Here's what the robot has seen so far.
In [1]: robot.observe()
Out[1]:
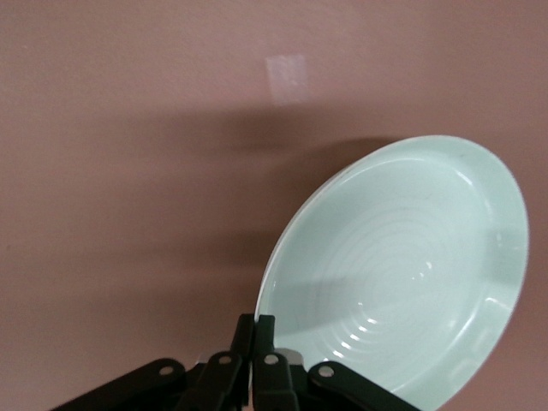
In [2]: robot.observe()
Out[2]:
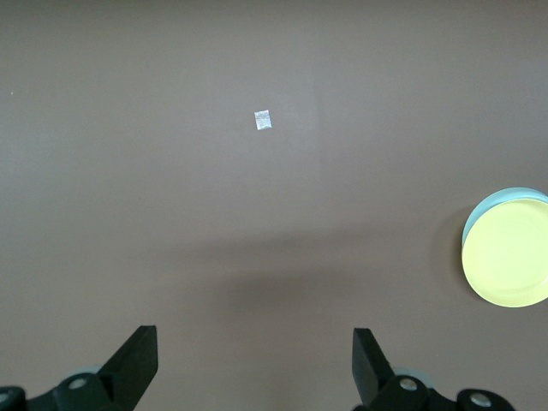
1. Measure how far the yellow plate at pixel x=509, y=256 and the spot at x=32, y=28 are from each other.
89.2 centimetres.
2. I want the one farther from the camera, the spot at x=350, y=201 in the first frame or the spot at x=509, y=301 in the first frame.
The spot at x=509, y=301 in the first frame.
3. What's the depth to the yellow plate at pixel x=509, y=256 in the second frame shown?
57.7 centimetres.
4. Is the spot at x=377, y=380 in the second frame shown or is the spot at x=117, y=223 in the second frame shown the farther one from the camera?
The spot at x=117, y=223 in the second frame shown.
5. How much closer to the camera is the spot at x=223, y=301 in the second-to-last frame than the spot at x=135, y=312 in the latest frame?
32.8 centimetres.
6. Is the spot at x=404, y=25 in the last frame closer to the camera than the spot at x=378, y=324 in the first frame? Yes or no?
No.
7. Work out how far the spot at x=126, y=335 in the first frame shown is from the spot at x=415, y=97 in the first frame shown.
29.4 centimetres.
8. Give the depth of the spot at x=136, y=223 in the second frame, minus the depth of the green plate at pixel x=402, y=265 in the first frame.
38.5 centimetres.
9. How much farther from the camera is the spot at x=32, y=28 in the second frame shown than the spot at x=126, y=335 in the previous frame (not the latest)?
25.5 centimetres.
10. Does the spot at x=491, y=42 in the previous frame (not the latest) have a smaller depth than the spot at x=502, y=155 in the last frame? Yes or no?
Yes.
